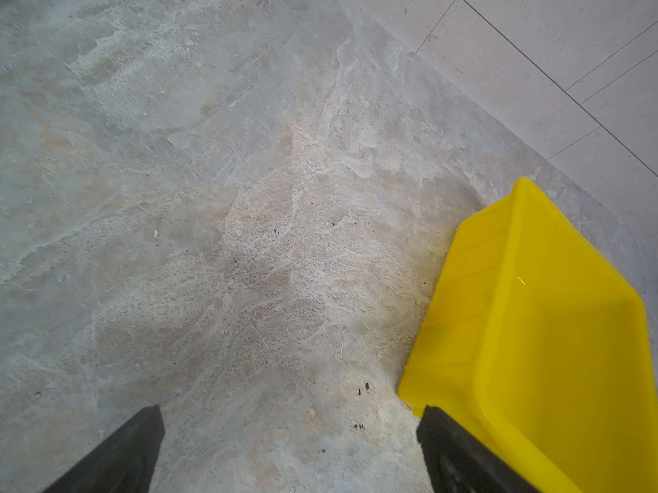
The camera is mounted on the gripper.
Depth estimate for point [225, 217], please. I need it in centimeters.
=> The camera is 20.2 cm from point [225, 217].
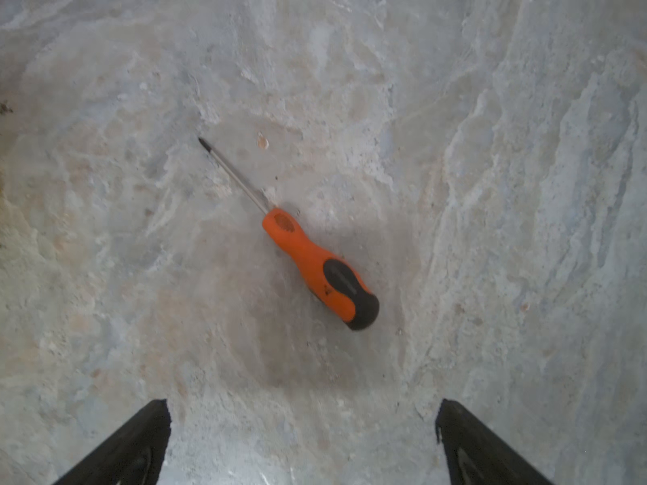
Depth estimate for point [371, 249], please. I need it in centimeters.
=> The camera is 17.9 cm from point [371, 249].
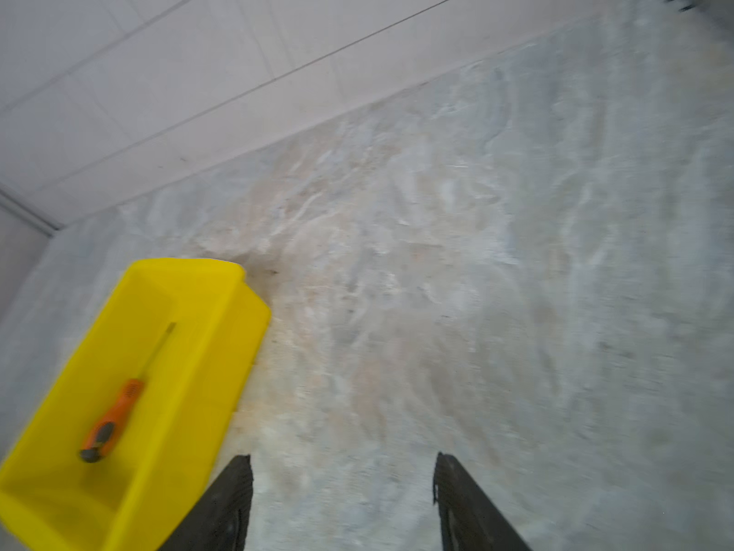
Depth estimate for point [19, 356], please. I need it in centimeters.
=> The camera is 47.9 cm from point [19, 356].
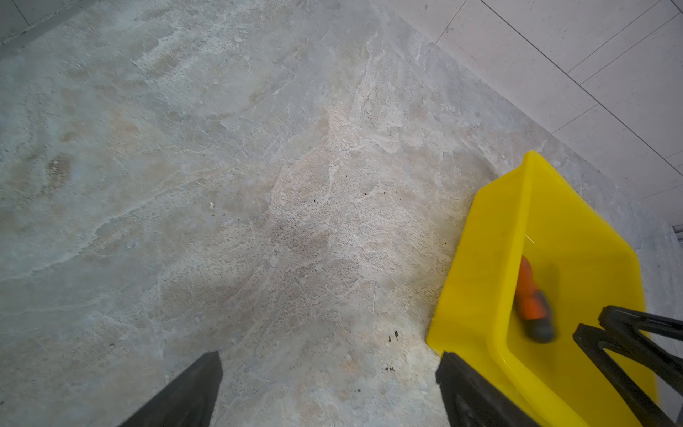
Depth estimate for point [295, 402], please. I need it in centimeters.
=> The camera is 16.2 cm from point [295, 402].
